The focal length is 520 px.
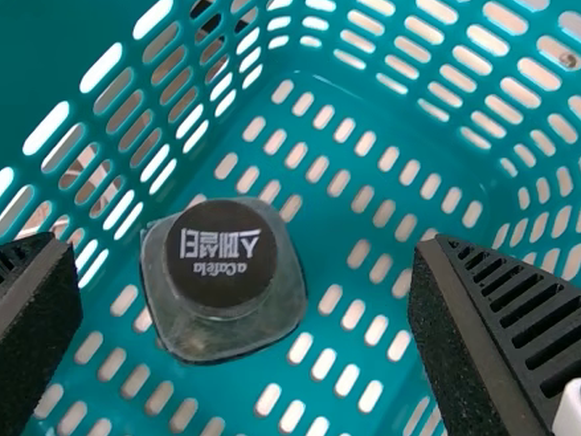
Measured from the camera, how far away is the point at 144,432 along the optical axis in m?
0.311

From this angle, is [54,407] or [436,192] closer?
[54,407]

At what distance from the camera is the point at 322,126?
0.382 m

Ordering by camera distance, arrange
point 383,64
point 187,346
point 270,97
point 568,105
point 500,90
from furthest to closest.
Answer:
1. point 270,97
2. point 383,64
3. point 500,90
4. point 568,105
5. point 187,346

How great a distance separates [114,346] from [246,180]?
0.139 metres

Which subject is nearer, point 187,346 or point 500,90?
point 187,346

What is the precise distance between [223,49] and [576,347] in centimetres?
26.4

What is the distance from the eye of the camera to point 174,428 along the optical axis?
0.313 m

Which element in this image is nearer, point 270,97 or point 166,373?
point 166,373

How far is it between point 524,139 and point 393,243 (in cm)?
10.8

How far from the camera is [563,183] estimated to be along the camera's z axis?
31.2 cm

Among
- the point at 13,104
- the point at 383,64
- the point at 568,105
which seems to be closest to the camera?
the point at 13,104

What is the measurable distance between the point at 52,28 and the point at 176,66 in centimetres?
9.5

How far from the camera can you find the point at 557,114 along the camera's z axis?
0.300m

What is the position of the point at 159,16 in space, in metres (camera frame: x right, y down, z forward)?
(-0.060, -0.092, 0.230)

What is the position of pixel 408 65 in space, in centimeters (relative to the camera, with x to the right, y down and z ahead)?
(7.9, -10.2, 34.4)

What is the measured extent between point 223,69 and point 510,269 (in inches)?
9.93

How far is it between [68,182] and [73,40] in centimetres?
7.8

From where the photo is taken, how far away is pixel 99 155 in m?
0.250

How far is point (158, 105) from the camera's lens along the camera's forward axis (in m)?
0.271

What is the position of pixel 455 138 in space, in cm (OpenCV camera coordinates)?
(11.7, -5.7, 36.7)

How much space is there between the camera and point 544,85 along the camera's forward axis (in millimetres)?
295

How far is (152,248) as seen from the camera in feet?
0.671
